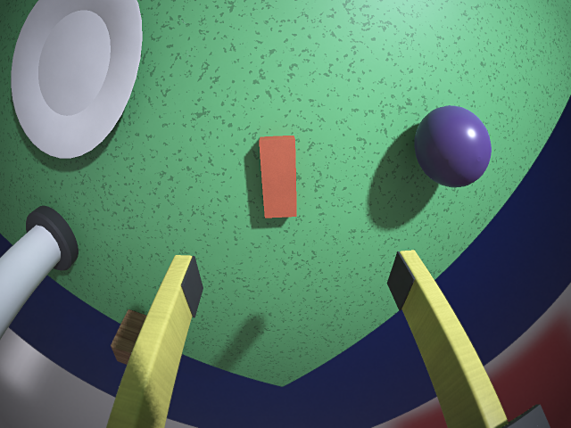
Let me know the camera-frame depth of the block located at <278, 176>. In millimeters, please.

The depth is 196 millimeters.

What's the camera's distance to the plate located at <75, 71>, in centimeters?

The camera is 14.7 centimeters from the plate located at <75, 71>.

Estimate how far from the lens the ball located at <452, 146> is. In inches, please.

Somewhere near 5.6 inches.

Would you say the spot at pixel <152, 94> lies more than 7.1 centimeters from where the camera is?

yes

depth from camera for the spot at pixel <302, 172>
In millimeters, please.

211 millimeters.

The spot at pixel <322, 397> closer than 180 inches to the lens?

yes

